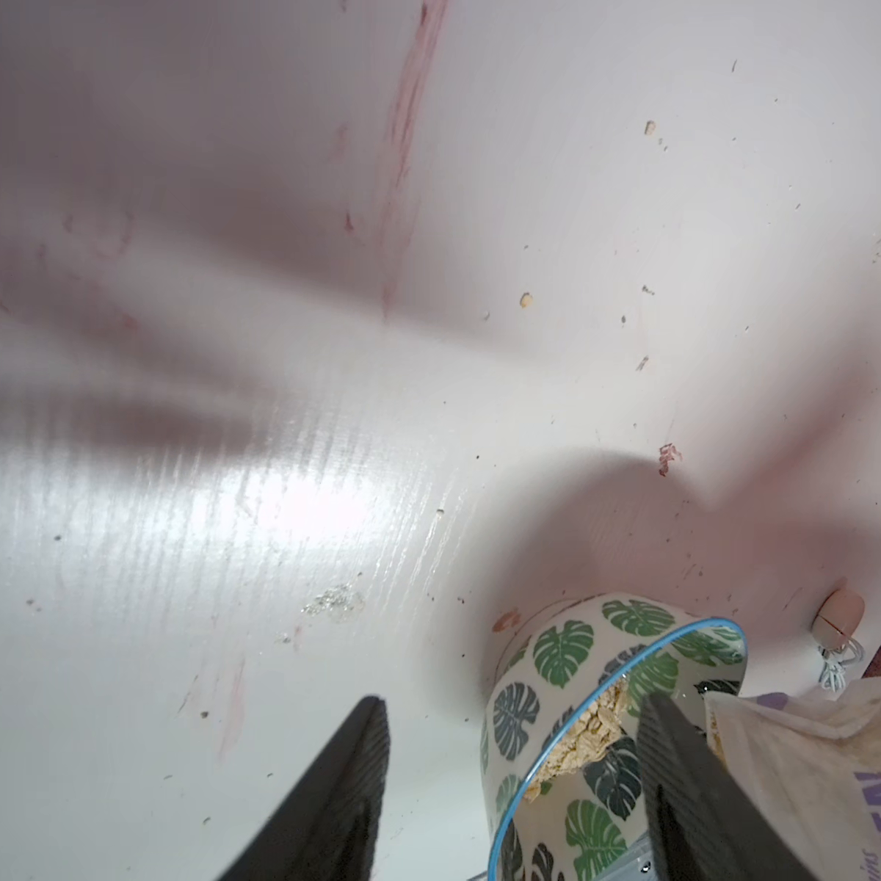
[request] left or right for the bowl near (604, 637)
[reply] right
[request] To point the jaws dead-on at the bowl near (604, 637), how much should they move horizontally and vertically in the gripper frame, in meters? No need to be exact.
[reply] right by 0.03; down by 0.04
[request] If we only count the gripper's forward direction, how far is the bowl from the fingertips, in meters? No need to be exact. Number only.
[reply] 0.05
